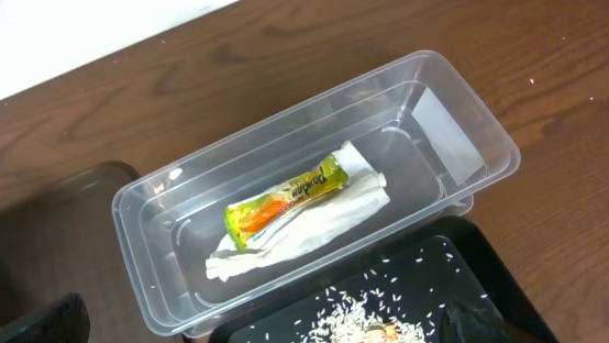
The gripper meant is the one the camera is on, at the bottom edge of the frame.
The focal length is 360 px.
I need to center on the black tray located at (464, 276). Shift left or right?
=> Right
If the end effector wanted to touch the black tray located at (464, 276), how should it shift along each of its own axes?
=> Right: 0.197 m; down: 0.142 m; forward: 0.210 m
